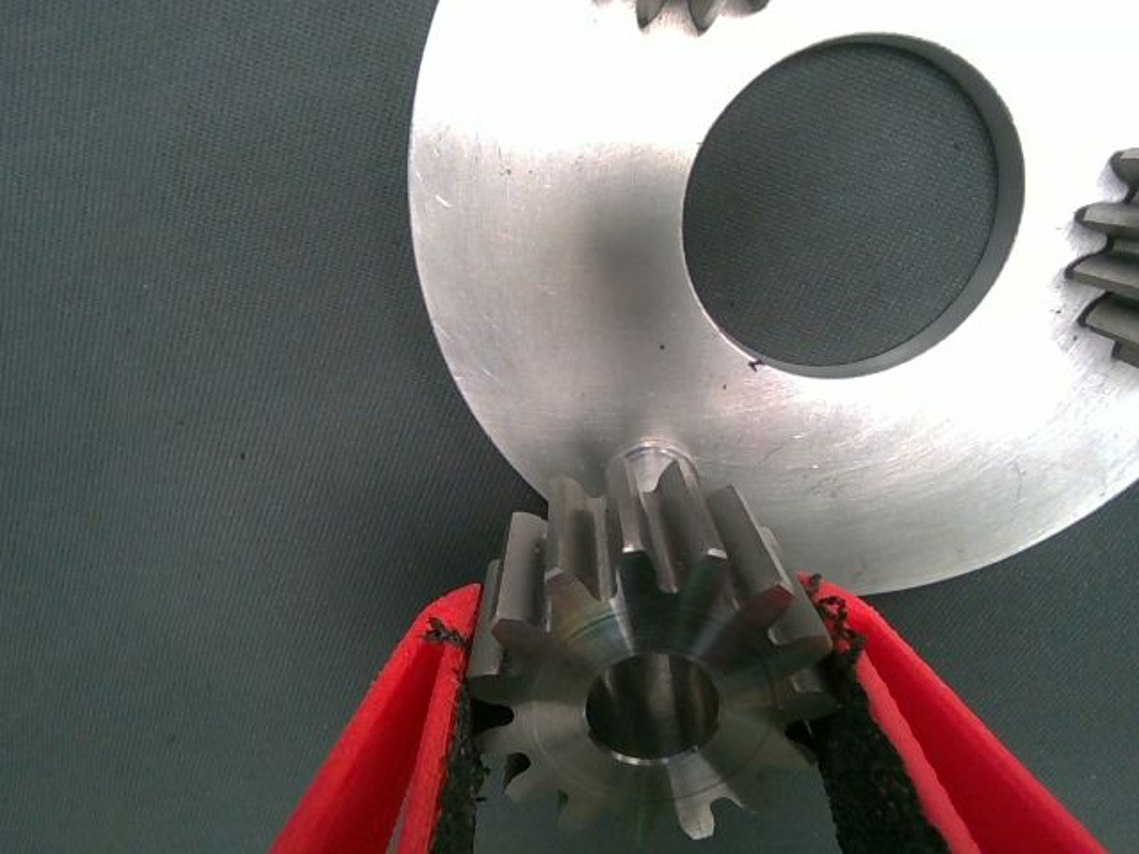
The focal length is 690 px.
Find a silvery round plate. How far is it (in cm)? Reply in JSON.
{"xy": [588, 322], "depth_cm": 11.3}
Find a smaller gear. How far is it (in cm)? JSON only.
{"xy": [650, 685], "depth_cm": 8.2}
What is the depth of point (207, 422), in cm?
13.1
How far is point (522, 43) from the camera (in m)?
0.10
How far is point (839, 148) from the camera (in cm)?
10.6
